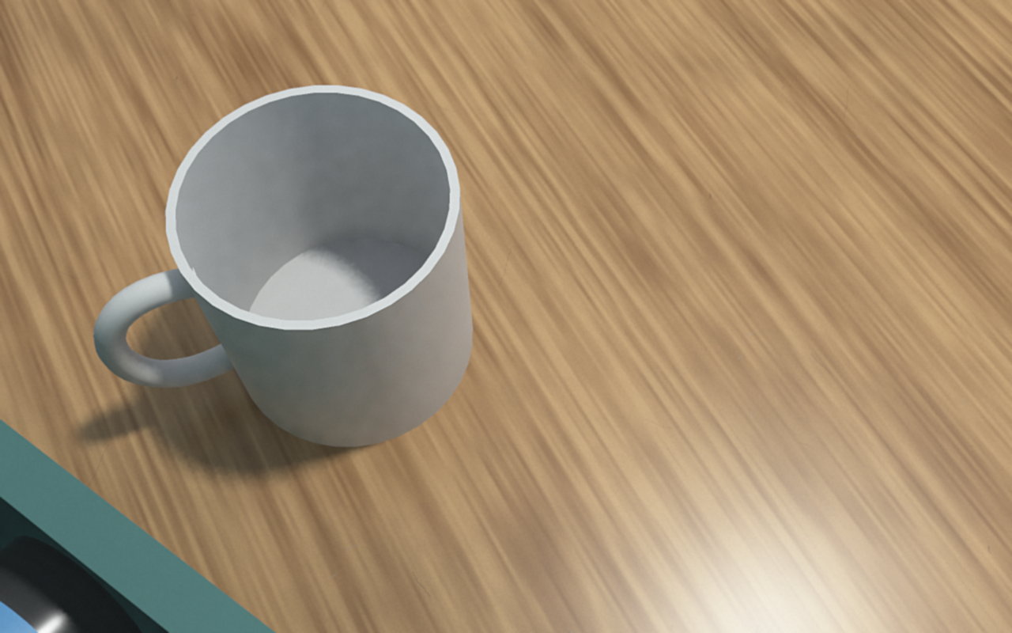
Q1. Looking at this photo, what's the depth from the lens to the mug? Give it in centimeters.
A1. 42.5 centimeters.

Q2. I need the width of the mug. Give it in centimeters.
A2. 10.8 centimeters.

